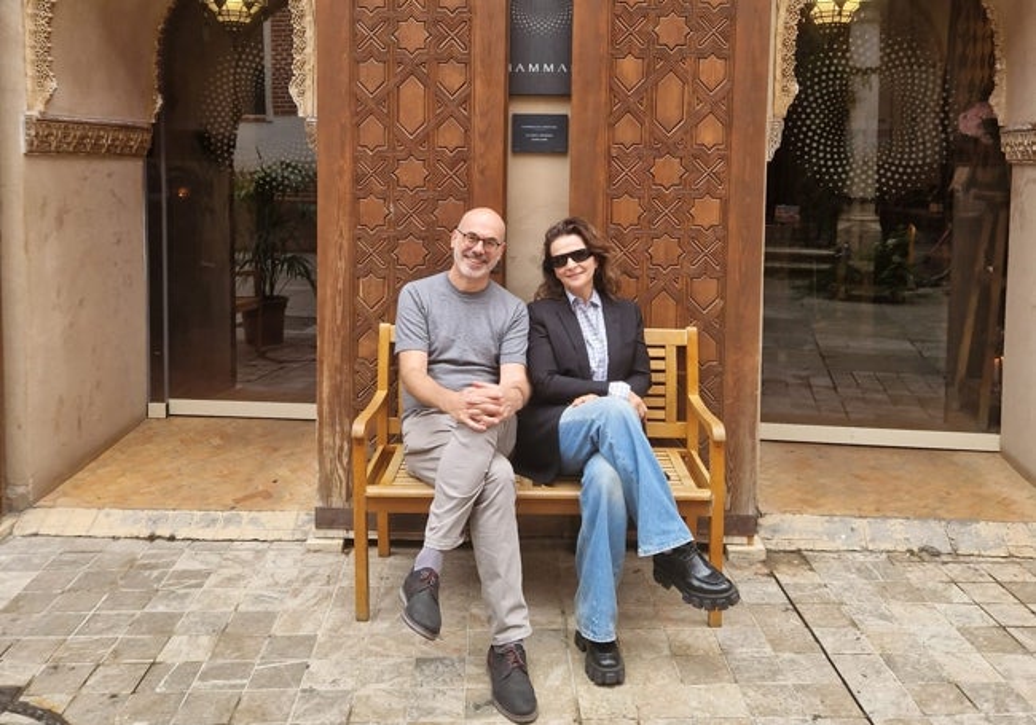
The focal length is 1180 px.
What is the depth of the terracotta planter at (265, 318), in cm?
718.0
